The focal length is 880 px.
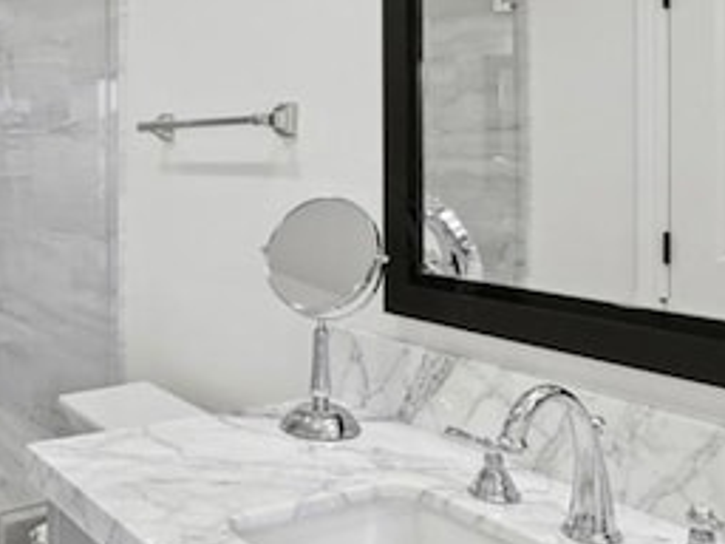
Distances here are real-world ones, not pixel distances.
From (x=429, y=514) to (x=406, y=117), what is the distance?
647mm

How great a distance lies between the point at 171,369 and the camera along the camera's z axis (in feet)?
7.30

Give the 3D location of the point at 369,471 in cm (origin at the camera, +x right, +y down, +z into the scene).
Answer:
(0, 27, 127)

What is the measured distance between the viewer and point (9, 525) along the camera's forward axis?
6.94 feet

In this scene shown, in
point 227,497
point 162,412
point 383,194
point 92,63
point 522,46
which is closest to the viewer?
point 227,497

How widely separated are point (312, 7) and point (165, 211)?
2.44 ft

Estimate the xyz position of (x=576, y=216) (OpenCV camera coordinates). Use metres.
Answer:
(0.28, -0.08, 1.32)

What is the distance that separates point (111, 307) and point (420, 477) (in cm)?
138

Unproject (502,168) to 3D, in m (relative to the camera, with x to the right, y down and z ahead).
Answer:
(0.20, -0.16, 1.41)

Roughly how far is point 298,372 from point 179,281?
50cm

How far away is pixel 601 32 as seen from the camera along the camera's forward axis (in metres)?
1.25

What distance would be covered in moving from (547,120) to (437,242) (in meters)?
0.28

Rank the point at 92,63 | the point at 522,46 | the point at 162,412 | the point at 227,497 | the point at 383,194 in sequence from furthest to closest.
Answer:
the point at 92,63 > the point at 162,412 > the point at 383,194 > the point at 522,46 > the point at 227,497

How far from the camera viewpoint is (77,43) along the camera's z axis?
8.11 ft

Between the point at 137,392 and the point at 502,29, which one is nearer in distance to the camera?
the point at 502,29

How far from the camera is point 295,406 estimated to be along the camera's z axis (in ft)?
4.99

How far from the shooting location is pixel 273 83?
6.00 feet

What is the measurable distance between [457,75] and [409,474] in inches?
24.2

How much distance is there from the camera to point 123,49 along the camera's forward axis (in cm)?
236

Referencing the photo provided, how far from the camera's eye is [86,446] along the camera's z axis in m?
1.26

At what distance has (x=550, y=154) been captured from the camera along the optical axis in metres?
1.34

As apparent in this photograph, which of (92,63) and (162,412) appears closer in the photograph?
(162,412)

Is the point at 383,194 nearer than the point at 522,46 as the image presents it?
No
